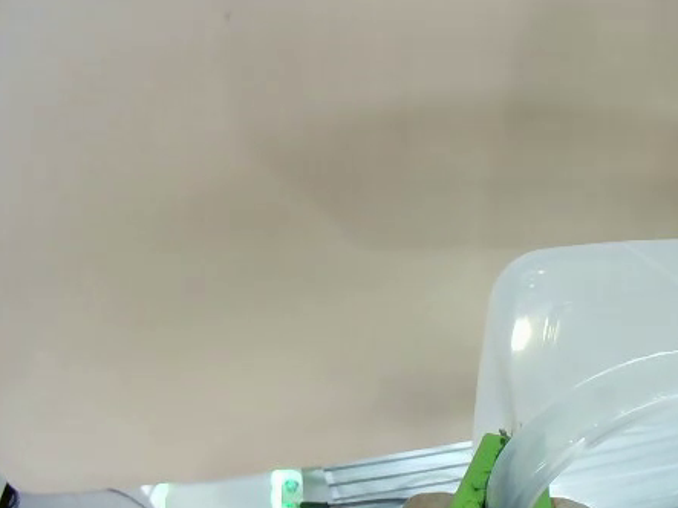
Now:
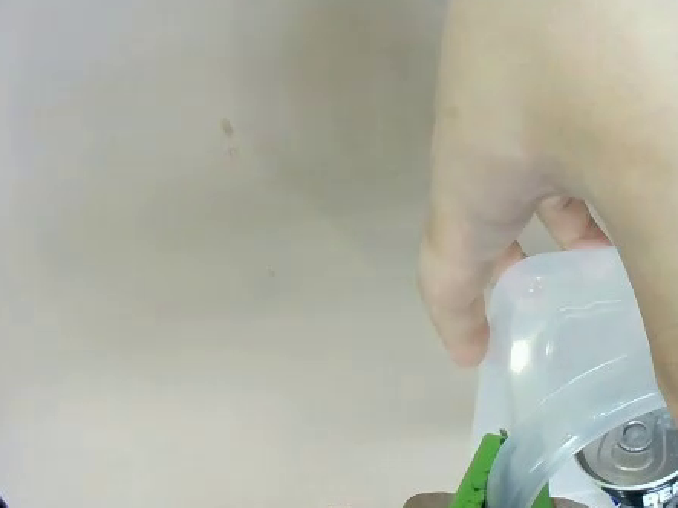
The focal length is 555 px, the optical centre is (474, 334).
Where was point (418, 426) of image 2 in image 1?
[397, 226]
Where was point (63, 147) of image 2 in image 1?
out of view
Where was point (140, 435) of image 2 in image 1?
[65, 249]
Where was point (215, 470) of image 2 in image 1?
[150, 294]
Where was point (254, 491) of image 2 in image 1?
[197, 324]
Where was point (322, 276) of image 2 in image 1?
[284, 16]
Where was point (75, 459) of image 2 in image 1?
out of view
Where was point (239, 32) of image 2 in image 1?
out of view
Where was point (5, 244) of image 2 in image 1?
out of view
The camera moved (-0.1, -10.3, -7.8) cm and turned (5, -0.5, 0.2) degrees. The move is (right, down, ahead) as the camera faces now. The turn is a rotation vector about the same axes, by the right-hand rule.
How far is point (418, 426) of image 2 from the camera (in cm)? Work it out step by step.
In image 1: (397, 226)
Lens distortion: small
Without the rotation = (397, 226) rotated by (-5, 0.5, -0.2) degrees = (403, 276)
Shift in y = 276 - 426 = -150 px
Pixels from centre = 276 - 334 = -58 px
Depth = (focal length × move down - pixels from centre × move ahead) / shift = (555 × (-10.3) - (-58) × (-7.8)) / (-150) = (-5716.5 - 452.4) / (-150) = -6168.9 / (-150) = 41.1 cm
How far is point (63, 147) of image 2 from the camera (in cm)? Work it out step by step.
In image 1: out of view, so can't triangulate
Depth ≈ 24.8 cm
